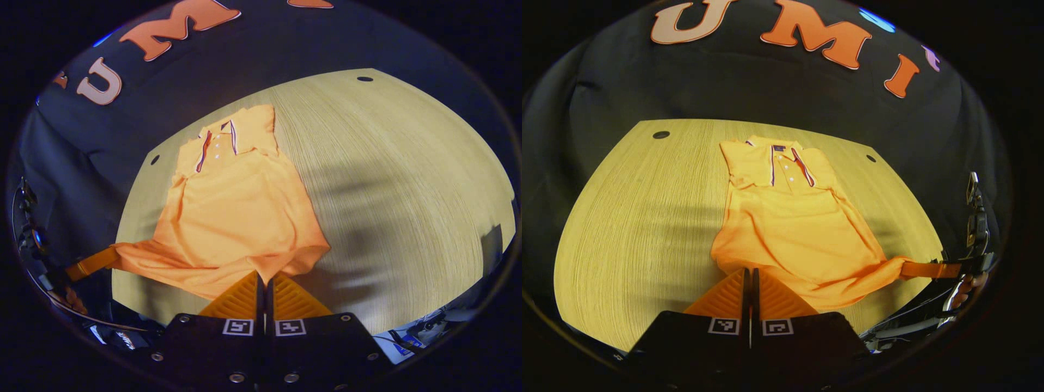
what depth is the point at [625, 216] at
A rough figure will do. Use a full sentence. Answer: From the lens, the point at [625, 216] is about 22 centimetres away.
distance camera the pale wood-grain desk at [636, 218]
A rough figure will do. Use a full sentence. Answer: The estimated depth of the pale wood-grain desk at [636, 218] from the camera is 23 centimetres.
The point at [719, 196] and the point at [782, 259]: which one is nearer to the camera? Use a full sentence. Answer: From the camera's viewpoint, the closer of the point at [719, 196] and the point at [782, 259] is the point at [782, 259].
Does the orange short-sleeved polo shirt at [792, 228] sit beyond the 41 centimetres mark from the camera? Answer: No
